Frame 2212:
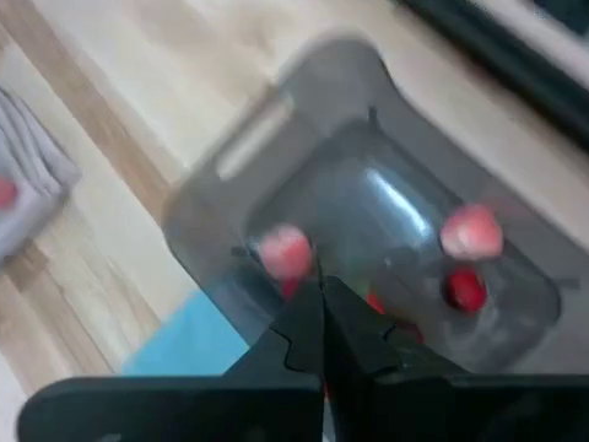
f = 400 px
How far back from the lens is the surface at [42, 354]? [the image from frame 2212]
about 304 millimeters
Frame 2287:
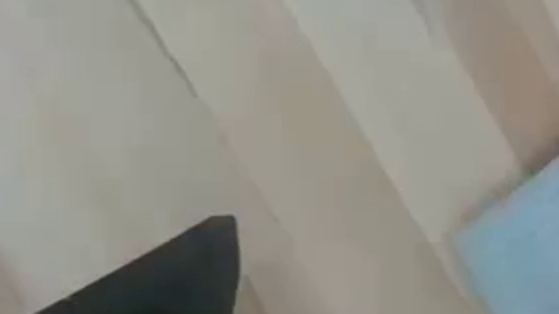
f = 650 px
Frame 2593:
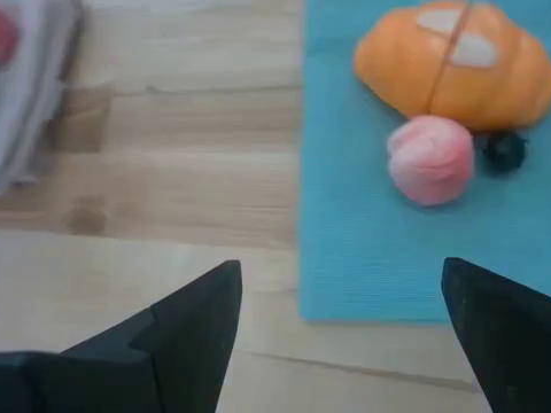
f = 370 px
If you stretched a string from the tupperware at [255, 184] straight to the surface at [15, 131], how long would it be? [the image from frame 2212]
about 206 millimeters
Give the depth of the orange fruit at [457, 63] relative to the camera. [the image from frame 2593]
about 115 millimeters
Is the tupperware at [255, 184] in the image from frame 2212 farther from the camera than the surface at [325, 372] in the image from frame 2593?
yep
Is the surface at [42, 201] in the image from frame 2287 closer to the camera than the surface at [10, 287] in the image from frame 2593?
nope
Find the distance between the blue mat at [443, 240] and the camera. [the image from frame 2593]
about 130 millimeters
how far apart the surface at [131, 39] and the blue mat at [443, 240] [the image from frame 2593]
about 194 millimeters
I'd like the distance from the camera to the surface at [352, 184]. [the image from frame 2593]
about 148 millimeters
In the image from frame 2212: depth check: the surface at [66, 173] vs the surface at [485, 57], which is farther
the surface at [66, 173]
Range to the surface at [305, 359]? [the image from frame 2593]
about 151 millimeters
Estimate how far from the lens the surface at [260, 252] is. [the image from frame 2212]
about 245 millimeters
